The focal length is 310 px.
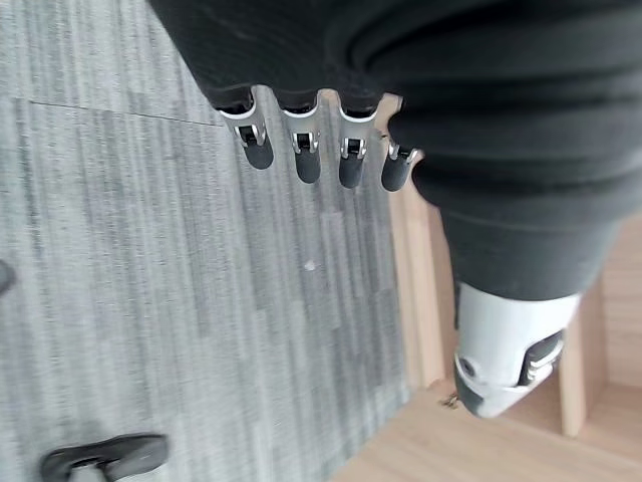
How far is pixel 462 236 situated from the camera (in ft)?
0.21

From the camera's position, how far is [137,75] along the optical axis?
0.56 m

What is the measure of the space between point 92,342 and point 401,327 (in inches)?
30.88

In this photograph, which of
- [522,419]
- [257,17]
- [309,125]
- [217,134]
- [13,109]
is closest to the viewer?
[257,17]

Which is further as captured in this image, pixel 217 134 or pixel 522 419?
pixel 522 419

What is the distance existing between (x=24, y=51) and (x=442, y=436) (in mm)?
1122

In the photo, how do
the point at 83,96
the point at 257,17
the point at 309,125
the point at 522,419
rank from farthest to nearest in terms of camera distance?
the point at 522,419 → the point at 83,96 → the point at 309,125 → the point at 257,17

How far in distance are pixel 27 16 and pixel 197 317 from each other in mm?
551

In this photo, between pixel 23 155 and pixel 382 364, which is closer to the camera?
pixel 23 155

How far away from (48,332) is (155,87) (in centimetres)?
45.5

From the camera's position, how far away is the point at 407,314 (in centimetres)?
98.1

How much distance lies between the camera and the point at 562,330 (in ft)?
0.23

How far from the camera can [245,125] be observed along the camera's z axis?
132 millimetres

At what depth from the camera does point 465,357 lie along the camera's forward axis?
0.08 metres

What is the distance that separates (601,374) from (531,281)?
106.3 cm

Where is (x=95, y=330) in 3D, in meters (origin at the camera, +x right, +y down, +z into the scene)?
(-0.381, 0.116, 0.515)

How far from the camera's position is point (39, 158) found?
479 millimetres

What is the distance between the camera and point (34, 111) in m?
0.48

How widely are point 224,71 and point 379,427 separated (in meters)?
0.98

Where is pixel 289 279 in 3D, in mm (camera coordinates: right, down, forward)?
(-94, 48, 744)

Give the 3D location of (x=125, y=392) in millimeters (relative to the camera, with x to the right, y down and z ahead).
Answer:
(-345, 225, 535)

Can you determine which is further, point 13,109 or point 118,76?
point 118,76

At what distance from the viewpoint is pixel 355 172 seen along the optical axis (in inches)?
6.86
